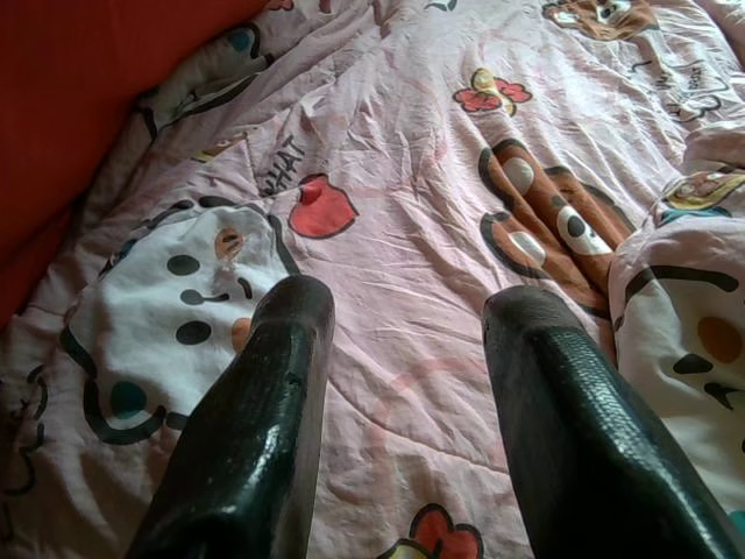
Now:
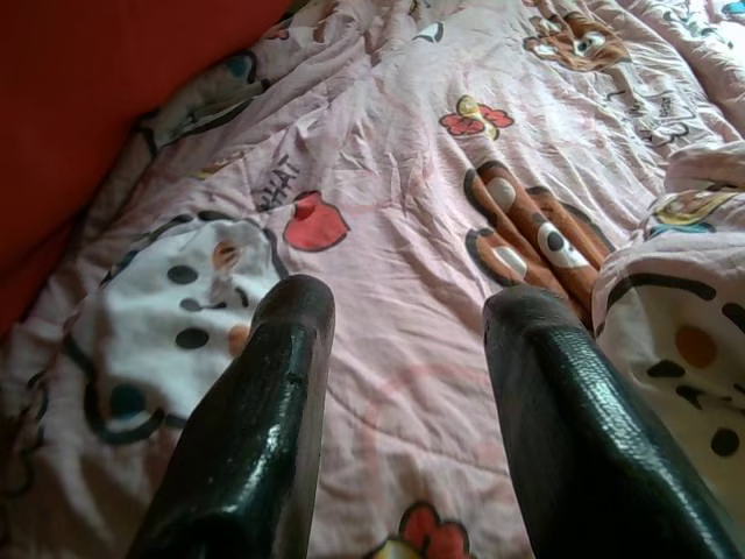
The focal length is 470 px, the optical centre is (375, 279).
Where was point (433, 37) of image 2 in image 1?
[446, 5]
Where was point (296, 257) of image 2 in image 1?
[301, 245]
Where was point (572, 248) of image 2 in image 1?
[593, 234]
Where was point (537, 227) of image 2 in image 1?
[556, 211]
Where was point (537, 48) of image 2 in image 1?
[557, 15]
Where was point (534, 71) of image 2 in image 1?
[554, 41]
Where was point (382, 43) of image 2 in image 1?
[392, 13]
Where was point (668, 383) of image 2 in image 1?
[695, 380]
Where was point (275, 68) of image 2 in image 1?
[279, 41]
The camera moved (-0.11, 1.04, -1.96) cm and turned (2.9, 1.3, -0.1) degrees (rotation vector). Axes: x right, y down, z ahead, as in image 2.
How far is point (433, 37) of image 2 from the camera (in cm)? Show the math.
In image 1: (446, 5)
Lens distortion: small
With the camera's turn undone = (446, 5) rotated by (-2.9, -1.3, 0.1) degrees = (434, 37)
Disparity in x = 434 - 433 = 1 px, too small to triangulate
Depth by eye: about 66.1 cm
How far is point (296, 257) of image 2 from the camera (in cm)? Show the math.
In image 1: (301, 245)
Lens distortion: small
With the camera's turn undone = (301, 245) rotated by (-2.9, -1.3, 0.1) degrees = (290, 269)
Disparity in y = 269 - 257 = 12 px
Pixels from centre = 269 - 279 = -10 px
Depth = (focal length * move down - pixels from centre * move ahead) / disparity = (470 * 1.04 - (-10) * (-1.96)) / 12 = (488.8 - 19.6) / 12 = 469.2 / 12 = 39.1 cm
